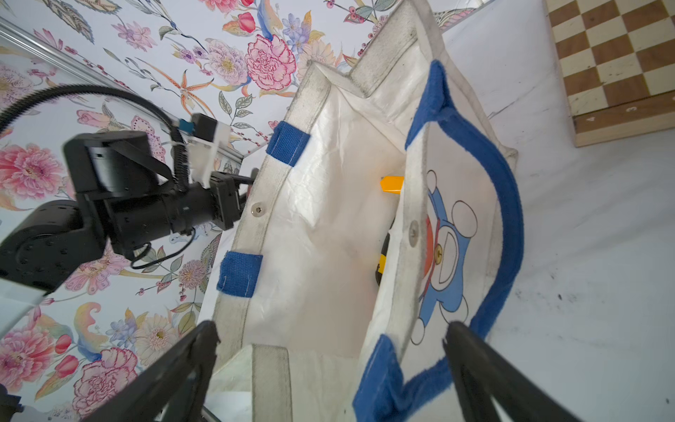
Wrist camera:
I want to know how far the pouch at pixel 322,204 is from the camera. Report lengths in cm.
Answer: 29.0
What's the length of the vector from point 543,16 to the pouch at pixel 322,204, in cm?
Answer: 40.4
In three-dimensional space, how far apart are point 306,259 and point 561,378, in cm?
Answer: 25.9
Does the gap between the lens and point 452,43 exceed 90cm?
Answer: no
